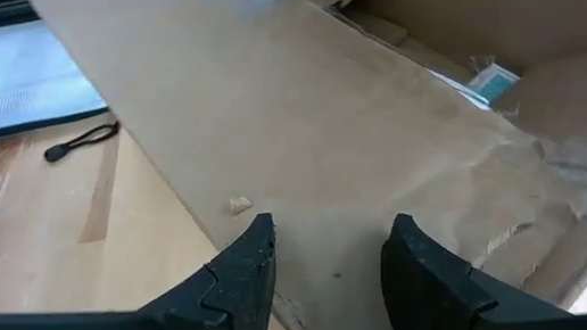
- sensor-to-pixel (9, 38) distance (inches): 16.3
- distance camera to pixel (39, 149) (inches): 12.3
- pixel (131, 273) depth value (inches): 9.5
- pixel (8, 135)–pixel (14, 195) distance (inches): 2.8
